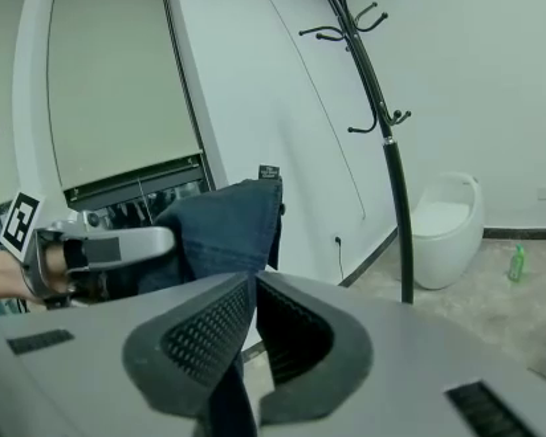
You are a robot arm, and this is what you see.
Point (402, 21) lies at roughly 0.981 m from the camera.
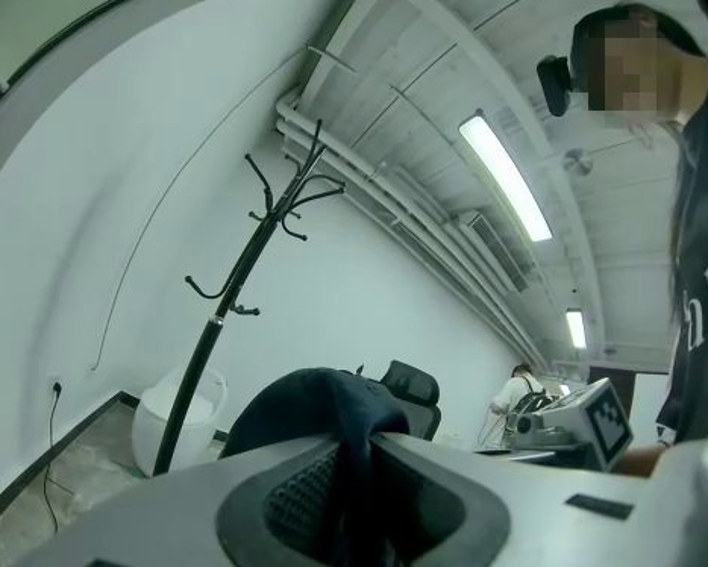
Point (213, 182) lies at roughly 1.483 m from the camera.
